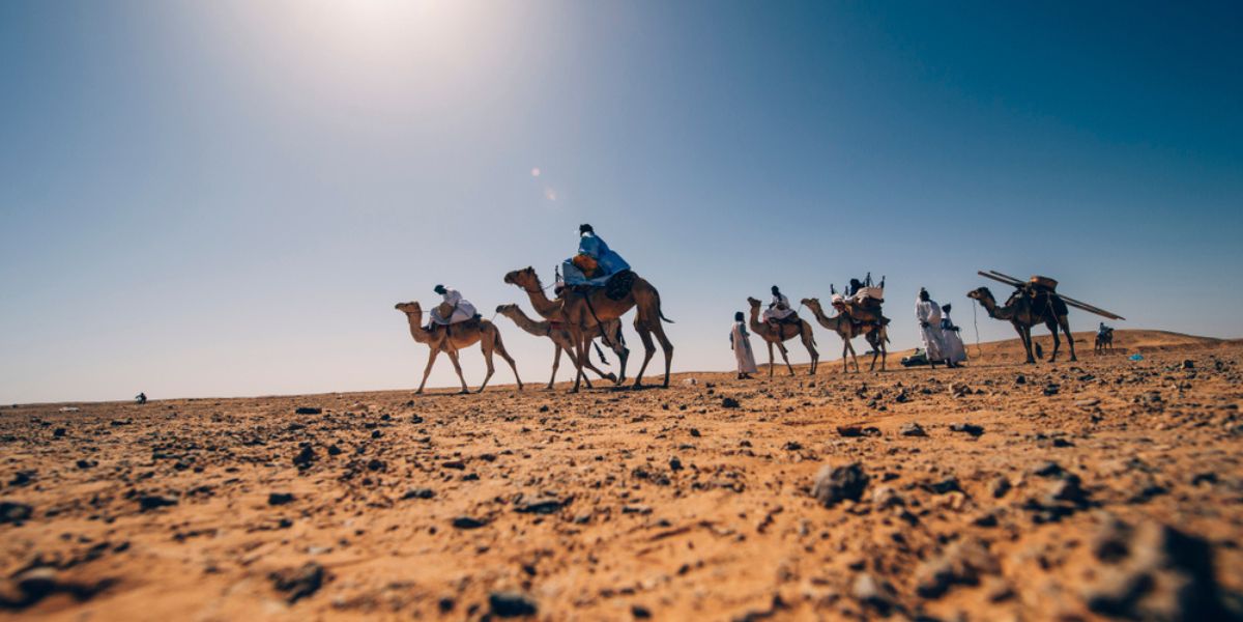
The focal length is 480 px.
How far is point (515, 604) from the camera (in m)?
1.832
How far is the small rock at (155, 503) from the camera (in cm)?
298.5
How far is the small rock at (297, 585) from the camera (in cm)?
202.0
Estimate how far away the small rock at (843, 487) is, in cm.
272.5
